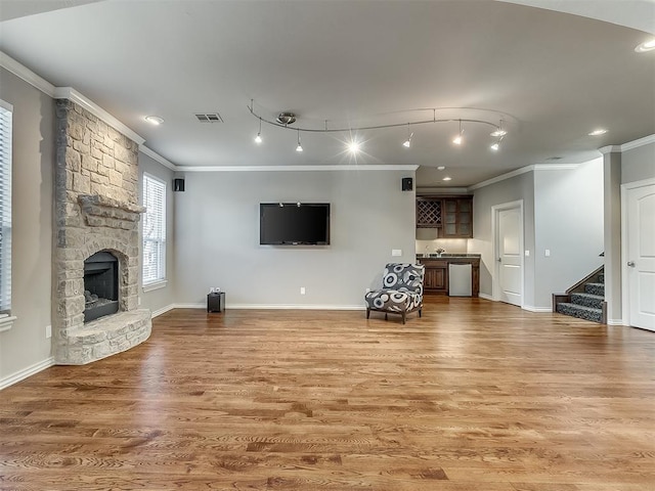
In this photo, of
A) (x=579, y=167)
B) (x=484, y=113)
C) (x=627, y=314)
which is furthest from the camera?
(x=579, y=167)

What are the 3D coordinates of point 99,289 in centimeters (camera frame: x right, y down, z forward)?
(-291, 57, 407)

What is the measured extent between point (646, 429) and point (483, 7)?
2884 mm

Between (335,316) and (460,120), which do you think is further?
(335,316)

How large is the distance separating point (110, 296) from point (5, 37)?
2.88 metres

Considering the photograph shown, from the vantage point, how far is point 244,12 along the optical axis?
6.71ft

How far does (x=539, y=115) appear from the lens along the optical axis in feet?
11.9

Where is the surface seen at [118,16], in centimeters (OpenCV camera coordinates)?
(-137, -150, 209)

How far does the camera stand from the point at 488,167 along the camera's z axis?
239 inches

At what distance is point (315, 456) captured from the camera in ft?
5.81

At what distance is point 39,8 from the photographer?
1.60m

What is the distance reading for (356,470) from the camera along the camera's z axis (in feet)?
5.47

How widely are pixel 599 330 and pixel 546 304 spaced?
144 cm

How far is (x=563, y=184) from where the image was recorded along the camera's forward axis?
19.3ft

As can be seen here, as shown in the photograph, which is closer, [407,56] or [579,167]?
[407,56]

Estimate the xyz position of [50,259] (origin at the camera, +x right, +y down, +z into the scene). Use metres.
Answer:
(-2.68, 0.13, 3.09)

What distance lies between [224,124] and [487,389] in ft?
12.8

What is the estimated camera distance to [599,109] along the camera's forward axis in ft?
11.5

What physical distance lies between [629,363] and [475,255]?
185 inches

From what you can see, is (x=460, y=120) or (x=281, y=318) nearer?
(x=460, y=120)

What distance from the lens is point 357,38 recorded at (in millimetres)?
2285

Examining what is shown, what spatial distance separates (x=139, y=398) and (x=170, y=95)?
9.11ft

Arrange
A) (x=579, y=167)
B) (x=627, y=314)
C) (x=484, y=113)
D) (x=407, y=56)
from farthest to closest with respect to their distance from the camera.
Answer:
1. (x=579, y=167)
2. (x=627, y=314)
3. (x=484, y=113)
4. (x=407, y=56)
